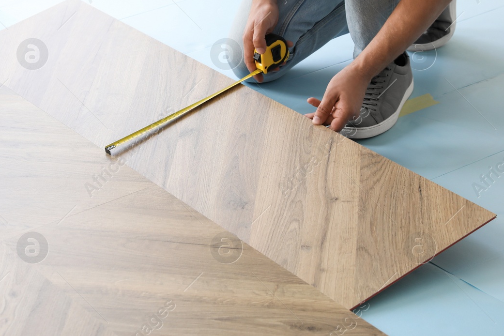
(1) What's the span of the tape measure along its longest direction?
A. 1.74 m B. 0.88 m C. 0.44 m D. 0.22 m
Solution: C
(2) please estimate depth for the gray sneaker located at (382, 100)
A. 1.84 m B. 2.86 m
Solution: A
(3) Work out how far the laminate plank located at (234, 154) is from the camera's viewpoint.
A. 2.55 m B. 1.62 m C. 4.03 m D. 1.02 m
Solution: B
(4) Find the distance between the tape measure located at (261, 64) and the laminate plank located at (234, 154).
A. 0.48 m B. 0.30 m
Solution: B
